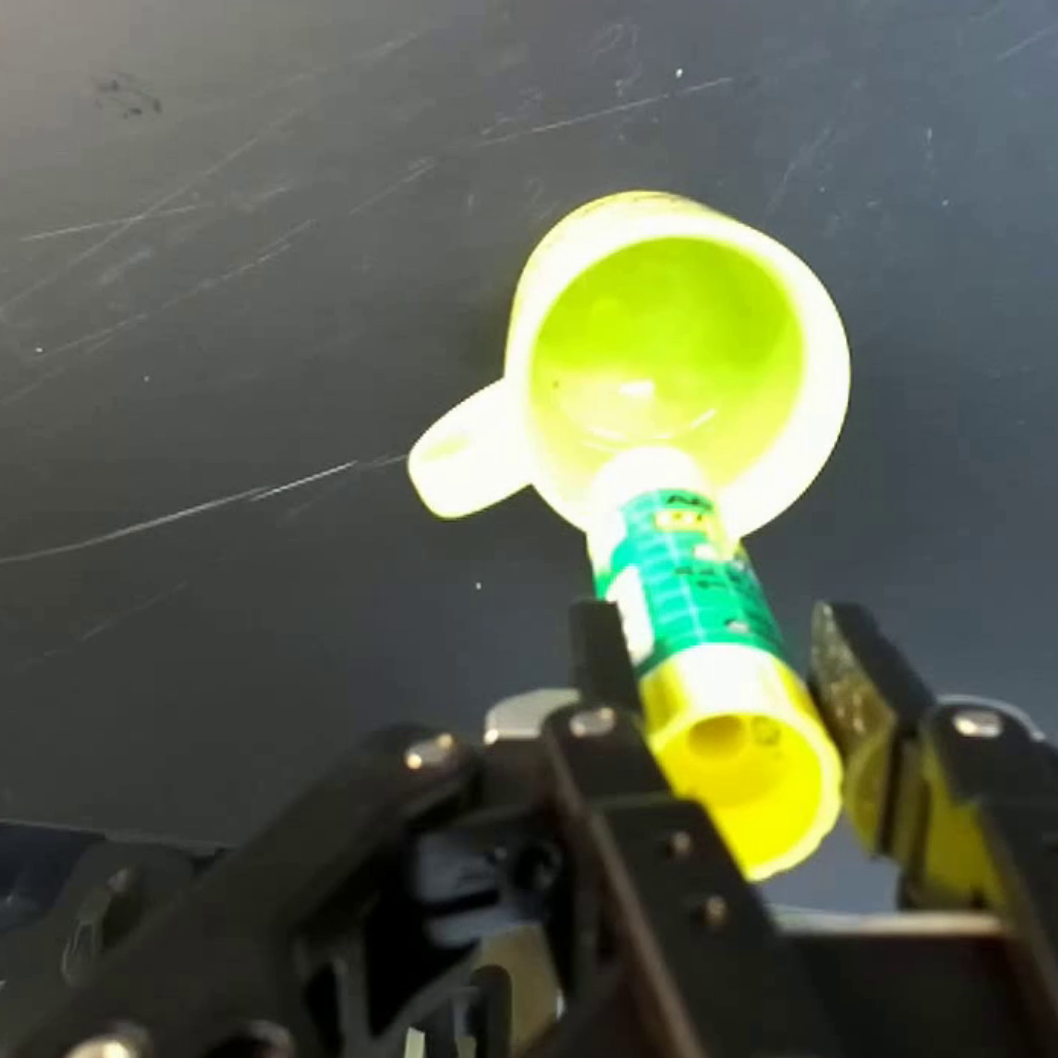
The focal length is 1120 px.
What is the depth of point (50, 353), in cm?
37.0
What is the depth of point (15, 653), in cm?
41.4
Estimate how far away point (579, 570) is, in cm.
40.3
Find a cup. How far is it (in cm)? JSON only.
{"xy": [678, 347], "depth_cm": 36.6}
